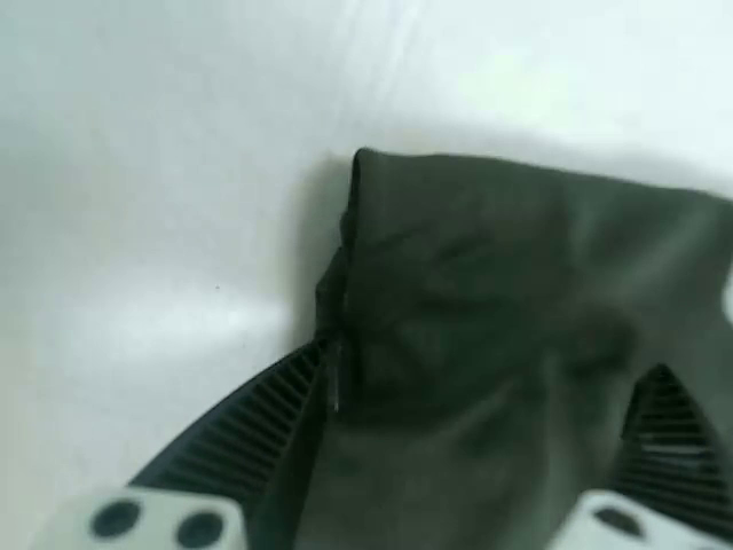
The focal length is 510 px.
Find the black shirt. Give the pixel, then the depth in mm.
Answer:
[493,264], 126 mm

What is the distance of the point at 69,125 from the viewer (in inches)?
4.55

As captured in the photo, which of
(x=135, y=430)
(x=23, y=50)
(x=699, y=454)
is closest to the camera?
(x=699, y=454)

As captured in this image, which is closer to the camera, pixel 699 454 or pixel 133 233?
pixel 699 454

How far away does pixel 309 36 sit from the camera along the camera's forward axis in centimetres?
11.4

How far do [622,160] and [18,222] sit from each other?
0.470 feet

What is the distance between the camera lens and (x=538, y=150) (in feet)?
0.40

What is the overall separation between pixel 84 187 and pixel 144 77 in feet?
0.10

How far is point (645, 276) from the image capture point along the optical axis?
0.13 m

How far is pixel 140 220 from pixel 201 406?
0.05 metres

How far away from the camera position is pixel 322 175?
12.2 cm

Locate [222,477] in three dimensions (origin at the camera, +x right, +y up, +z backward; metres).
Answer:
(-0.025, -0.033, -0.085)

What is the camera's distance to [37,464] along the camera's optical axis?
0.14 m

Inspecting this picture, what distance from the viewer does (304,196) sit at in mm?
123

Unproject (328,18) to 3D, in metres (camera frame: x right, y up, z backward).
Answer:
(-0.011, 0.056, -0.113)

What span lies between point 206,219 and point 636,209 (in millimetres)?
103

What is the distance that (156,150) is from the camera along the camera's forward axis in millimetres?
118

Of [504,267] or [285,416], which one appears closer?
[285,416]
